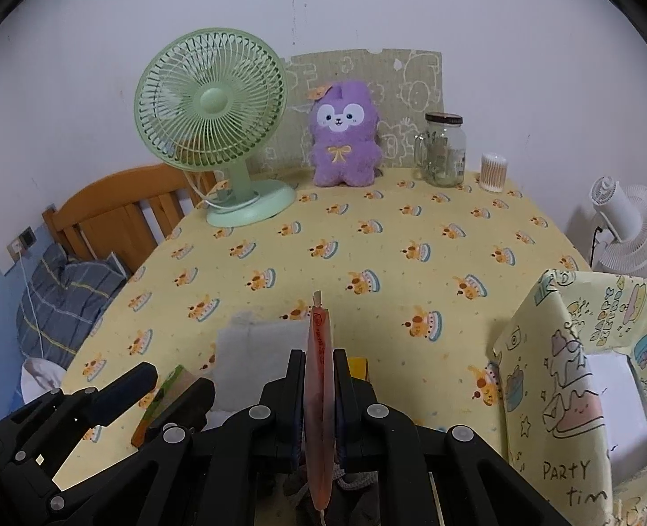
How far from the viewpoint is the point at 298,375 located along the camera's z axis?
0.094m

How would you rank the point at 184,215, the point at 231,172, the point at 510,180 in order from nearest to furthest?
the point at 231,172, the point at 510,180, the point at 184,215

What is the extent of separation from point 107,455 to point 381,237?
39.6cm

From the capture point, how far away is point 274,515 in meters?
0.116

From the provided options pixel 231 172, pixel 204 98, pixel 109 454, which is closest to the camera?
pixel 109 454

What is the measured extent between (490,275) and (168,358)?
0.357m

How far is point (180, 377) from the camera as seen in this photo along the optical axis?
0.161 m

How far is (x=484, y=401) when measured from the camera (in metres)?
0.162

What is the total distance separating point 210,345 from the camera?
0.790 ft

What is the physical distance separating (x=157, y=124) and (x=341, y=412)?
0.385m

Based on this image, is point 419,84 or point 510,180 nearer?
point 419,84

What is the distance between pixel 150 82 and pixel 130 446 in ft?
1.342

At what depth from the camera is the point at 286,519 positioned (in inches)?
4.48

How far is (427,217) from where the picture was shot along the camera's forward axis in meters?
0.386

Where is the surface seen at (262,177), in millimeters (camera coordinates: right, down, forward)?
(-138, -199, 603)

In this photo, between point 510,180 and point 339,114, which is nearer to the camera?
point 339,114

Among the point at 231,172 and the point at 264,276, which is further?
the point at 231,172

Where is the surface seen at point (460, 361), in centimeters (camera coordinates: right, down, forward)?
(11.4, 7.8, 19.5)

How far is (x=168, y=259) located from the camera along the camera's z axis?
1.266 feet

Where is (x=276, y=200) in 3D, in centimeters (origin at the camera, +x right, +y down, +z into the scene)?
(-8.1, -10.9, 46.5)

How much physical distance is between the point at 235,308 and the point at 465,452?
0.262 metres

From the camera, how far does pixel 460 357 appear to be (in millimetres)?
198

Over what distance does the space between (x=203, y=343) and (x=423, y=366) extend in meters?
0.204
